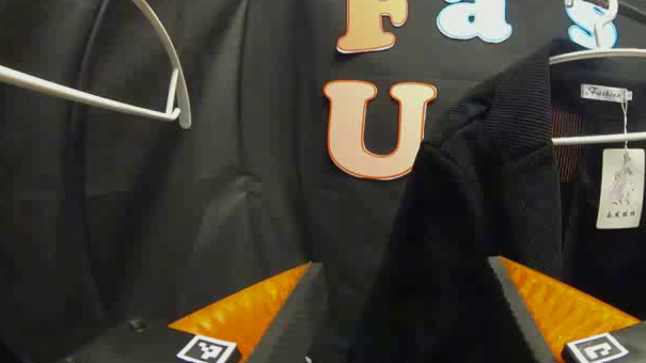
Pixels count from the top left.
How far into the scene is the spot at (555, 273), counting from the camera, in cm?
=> Approx. 25 cm.
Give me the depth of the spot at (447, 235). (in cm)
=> Approx. 32 cm.
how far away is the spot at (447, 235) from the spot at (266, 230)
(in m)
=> Approx. 0.81 m.
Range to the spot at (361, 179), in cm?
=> Approx. 96 cm.
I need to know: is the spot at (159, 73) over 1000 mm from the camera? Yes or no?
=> No.
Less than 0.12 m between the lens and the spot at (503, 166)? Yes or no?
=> No.
